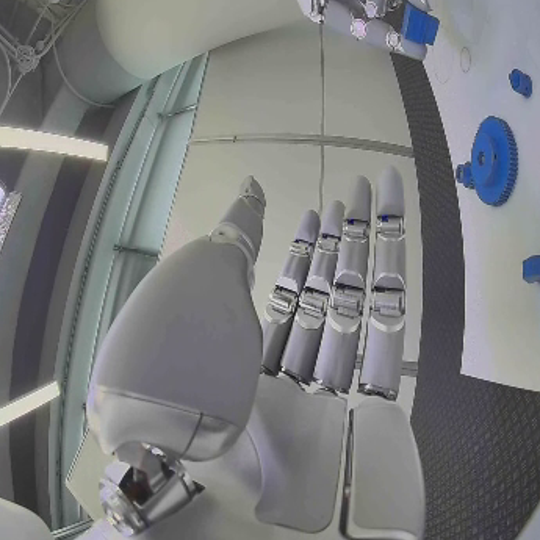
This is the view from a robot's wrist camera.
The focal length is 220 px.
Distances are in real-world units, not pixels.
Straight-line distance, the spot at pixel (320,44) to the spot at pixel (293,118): 58 centimetres.
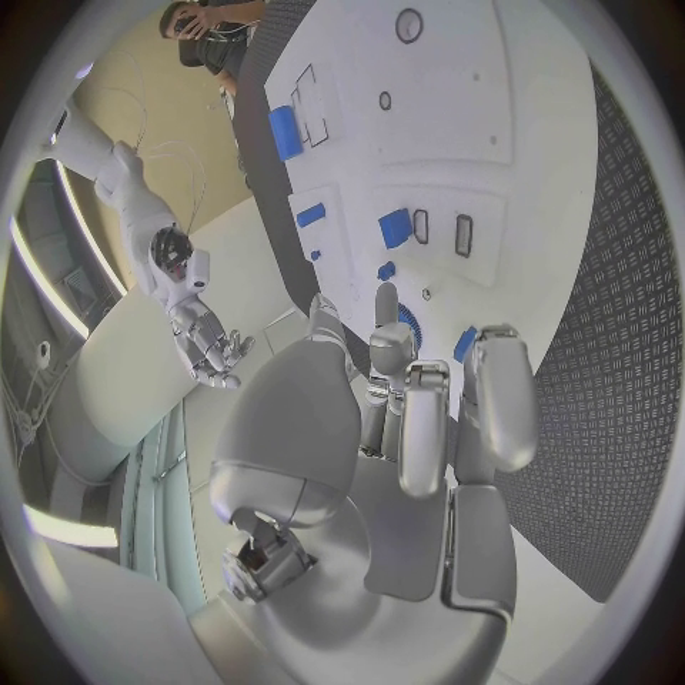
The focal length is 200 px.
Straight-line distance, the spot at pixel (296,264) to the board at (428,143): 45 centimetres.
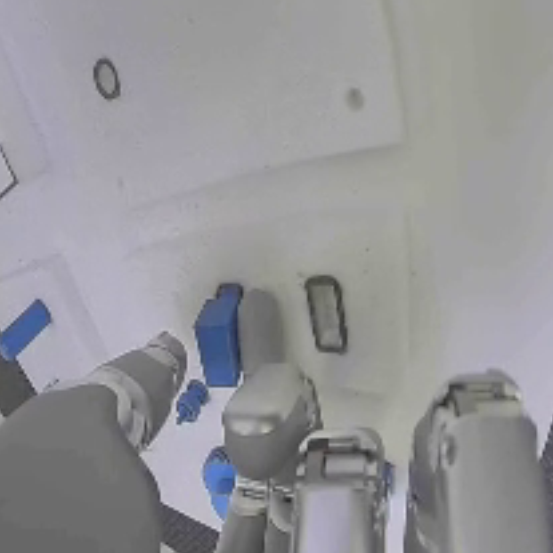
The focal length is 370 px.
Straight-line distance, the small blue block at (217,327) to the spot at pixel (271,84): 6 centimetres.
